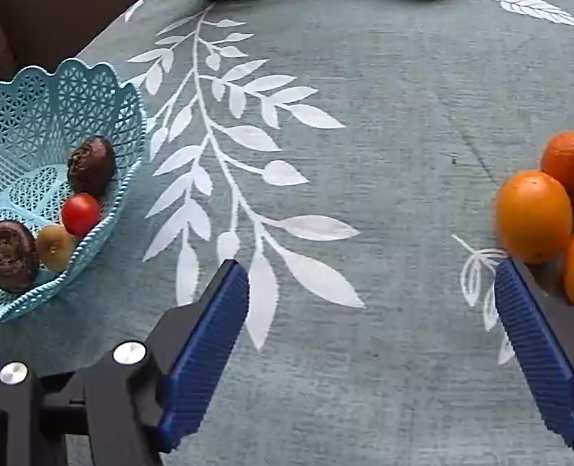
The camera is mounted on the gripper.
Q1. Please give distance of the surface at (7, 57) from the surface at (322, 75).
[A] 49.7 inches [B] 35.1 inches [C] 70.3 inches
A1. [B]

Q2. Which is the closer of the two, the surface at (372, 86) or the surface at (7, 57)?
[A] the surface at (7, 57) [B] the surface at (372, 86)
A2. [B]

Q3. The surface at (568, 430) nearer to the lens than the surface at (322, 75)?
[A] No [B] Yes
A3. [B]

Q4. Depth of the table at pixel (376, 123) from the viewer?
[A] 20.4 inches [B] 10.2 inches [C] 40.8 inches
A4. [B]

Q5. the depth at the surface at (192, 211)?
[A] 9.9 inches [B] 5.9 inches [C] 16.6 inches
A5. [A]

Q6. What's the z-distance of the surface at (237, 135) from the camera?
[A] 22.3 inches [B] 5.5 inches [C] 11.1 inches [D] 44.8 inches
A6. [C]

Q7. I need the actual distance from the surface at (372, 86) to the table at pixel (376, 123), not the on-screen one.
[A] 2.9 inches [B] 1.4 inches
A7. [B]

